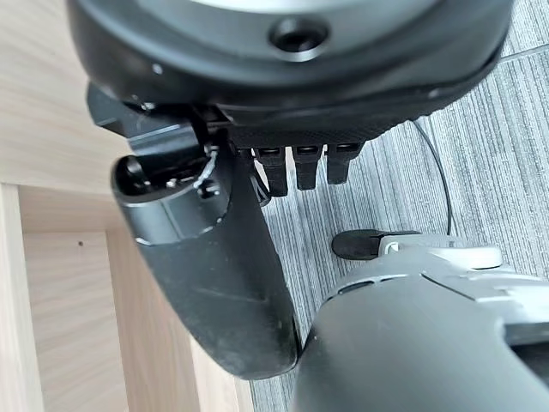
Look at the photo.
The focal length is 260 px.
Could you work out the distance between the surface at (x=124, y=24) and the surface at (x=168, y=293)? 0.056 meters.
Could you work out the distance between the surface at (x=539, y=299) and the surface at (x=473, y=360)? 0.041 meters.
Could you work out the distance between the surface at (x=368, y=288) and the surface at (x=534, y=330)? 0.071 meters.
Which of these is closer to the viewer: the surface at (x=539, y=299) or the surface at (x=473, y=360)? The surface at (x=539, y=299).
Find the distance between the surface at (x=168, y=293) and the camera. 0.067 meters.
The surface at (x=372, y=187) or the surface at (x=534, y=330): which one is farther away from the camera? The surface at (x=372, y=187).
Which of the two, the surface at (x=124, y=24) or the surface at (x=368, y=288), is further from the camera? The surface at (x=368, y=288).
